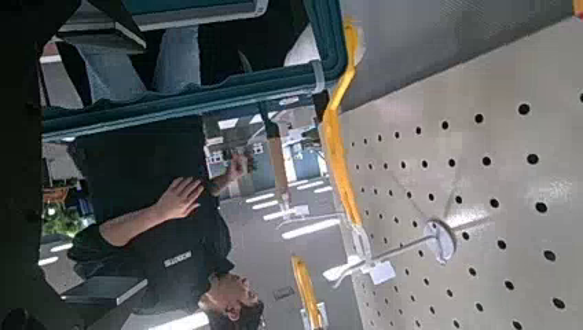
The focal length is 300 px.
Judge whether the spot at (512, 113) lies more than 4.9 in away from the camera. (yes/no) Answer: yes
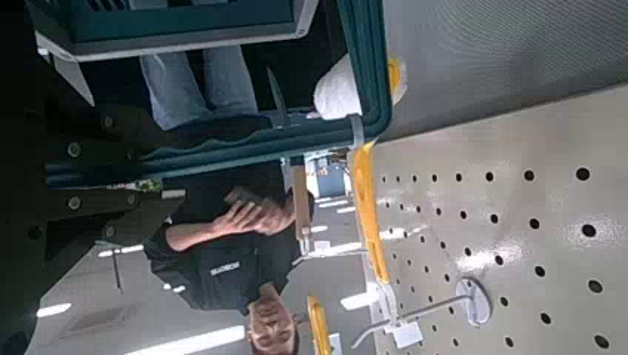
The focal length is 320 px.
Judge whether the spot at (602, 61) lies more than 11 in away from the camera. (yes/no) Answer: no
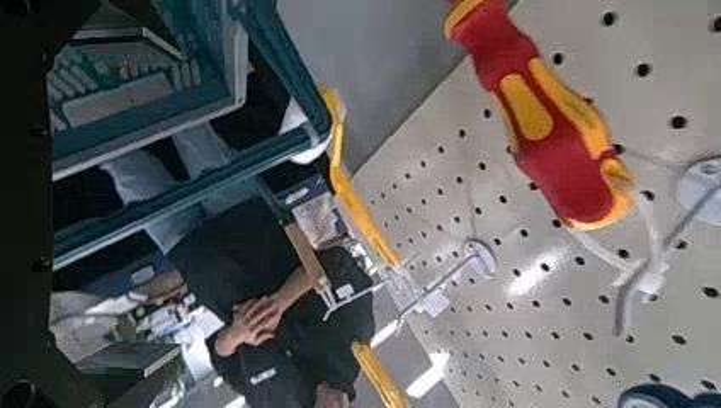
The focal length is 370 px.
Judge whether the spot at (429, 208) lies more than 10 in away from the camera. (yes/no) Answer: yes
